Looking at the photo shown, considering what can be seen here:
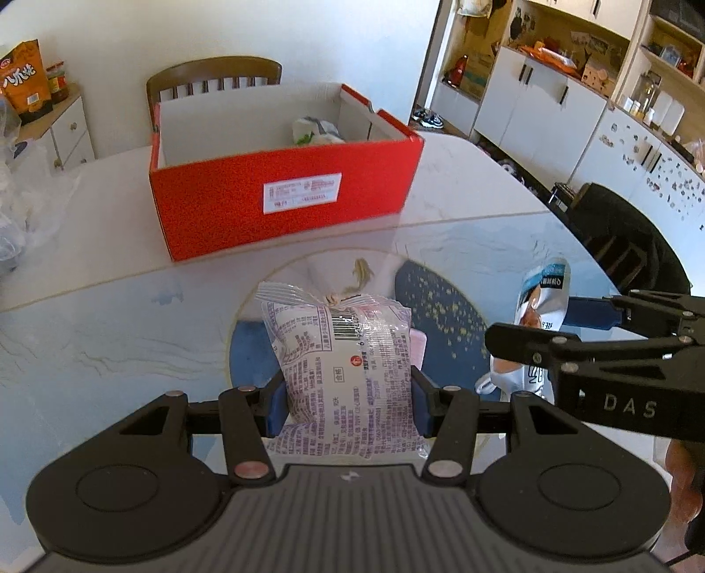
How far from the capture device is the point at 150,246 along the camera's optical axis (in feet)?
1.025

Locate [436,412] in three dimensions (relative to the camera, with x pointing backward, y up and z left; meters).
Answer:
(-0.095, -0.037, -0.027)

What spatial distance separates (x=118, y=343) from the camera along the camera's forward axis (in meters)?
0.238

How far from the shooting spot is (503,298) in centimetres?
34.6

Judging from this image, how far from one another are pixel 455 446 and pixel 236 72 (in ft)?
3.828

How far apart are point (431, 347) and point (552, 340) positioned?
173mm

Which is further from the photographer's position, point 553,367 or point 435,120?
point 435,120

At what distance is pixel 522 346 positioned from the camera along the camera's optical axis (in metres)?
0.137

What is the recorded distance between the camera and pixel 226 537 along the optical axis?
0.040 metres

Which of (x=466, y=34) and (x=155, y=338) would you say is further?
(x=466, y=34)

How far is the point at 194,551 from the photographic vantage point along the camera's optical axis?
1.40 inches

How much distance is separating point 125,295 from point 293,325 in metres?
0.236

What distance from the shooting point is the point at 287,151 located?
10.45 inches

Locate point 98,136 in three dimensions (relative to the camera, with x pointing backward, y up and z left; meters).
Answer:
(-0.813, 0.556, 0.886)

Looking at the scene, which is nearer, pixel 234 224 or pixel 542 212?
pixel 234 224

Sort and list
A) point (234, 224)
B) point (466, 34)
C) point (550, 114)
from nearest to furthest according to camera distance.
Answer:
point (234, 224)
point (550, 114)
point (466, 34)

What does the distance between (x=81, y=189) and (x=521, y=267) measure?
643 mm

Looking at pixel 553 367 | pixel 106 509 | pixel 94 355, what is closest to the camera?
pixel 106 509

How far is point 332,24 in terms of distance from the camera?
85.2 centimetres

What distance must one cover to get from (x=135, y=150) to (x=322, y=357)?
54.0cm

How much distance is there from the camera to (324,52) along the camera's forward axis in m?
0.939

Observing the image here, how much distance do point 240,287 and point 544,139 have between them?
7.564 ft

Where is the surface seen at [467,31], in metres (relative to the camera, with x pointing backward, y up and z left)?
(-2.114, 2.360, -1.068)
